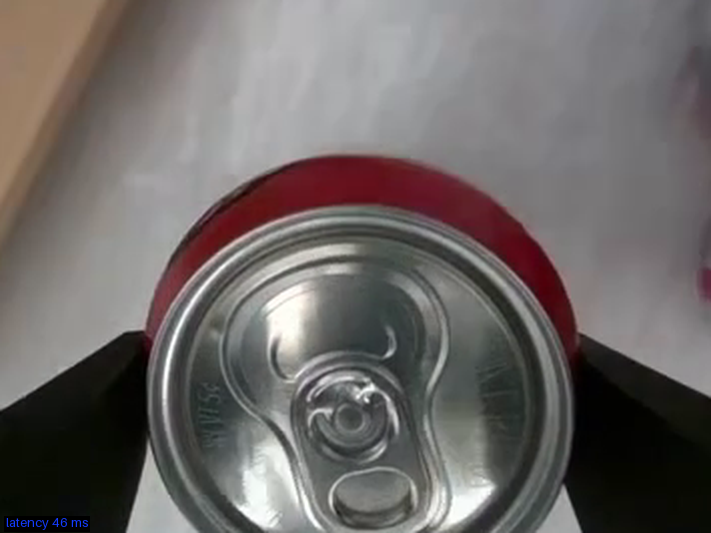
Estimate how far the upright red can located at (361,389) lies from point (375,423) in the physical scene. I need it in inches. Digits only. 0.2
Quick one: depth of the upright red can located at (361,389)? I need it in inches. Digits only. 3.1
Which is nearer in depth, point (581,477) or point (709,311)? point (581,477)
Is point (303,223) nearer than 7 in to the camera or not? yes
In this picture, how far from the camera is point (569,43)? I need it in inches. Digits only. 8.0
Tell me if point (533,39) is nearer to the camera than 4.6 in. no
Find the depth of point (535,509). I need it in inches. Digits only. 3.2
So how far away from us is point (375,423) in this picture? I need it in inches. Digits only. 3.1
